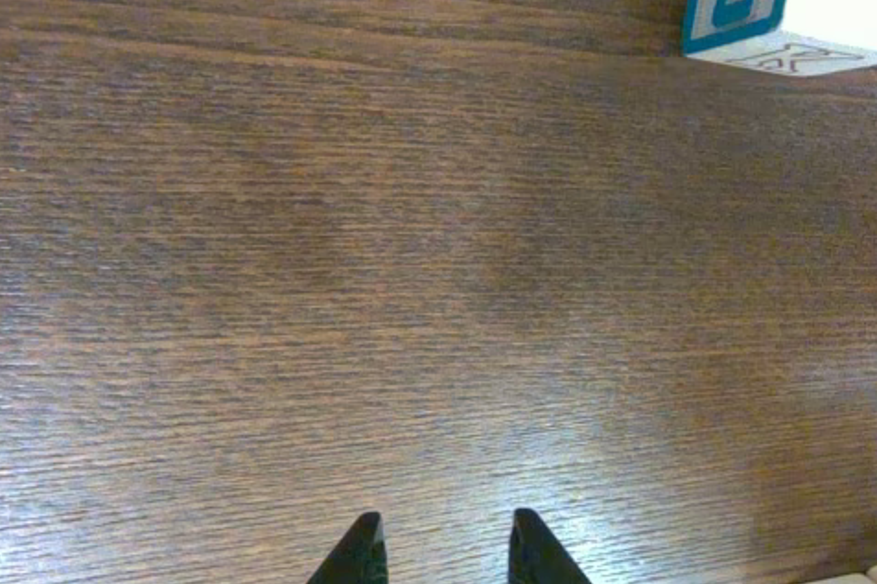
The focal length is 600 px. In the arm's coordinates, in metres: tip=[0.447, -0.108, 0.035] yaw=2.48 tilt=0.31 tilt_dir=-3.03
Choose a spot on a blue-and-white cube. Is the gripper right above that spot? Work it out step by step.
Blue-and-white cube: pixel (780, 35)
Where the gripper would land: (406, 433)
Offset right in the image ≈ 0.062 m
Offset up in the image ≈ 0.081 m
Image right, in the arm's axes = (cos(yaw), sin(yaw)) = (cos(2.48), sin(2.48)) = (-0.789, 0.614)
Image up, in the arm's axes = (-sin(yaw), cos(yaw)) = (-0.614, -0.789)
Move = offset right · image right + offset up · image up = 0.062 · (-0.789, 0.614) + 0.081 · (-0.614, -0.789) = (-0.099, -0.026) m
Goal = tip + move = (0.447, -0.108) + (-0.099, -0.026) = (0.348, -0.134) m
Distance to move = √((-0.099)² + (-0.026)²) = 0.102 m
Lined up (within 0.02 m)? 0.102 ≥ 0.02, so no
